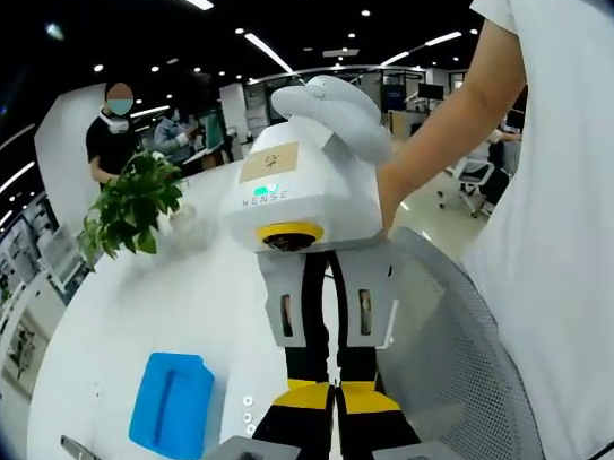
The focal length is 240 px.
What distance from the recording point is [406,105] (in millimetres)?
4370

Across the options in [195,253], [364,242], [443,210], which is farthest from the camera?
[443,210]

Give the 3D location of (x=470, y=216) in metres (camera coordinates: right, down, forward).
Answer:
(1.530, -0.186, 1.874)

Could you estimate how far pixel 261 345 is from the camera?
0.358m

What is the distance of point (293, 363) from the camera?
13.1 centimetres

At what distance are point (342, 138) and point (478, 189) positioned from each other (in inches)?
100.09

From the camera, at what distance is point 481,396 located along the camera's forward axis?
14.1 cm

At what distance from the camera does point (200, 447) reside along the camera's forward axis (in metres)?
0.206

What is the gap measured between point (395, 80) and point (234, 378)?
5.837m

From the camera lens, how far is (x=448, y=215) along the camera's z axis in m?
1.943

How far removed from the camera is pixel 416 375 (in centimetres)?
24.2

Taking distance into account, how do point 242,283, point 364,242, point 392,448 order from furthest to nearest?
point 242,283
point 364,242
point 392,448

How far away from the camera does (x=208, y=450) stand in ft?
0.674

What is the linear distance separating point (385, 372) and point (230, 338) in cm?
27.1

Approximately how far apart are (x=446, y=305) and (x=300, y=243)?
0.243m

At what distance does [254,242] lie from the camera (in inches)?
3.62

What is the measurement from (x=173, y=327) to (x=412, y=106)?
17.766ft

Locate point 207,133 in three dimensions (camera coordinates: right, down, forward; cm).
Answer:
(-72.3, -70.7, 151.6)

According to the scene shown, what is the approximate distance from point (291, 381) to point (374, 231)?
0.107m

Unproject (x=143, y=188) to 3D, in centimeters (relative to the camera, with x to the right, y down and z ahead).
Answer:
(-44.8, -13.2, 53.3)

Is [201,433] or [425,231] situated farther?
[425,231]

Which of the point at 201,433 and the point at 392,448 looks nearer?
the point at 392,448

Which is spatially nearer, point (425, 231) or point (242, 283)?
point (242, 283)
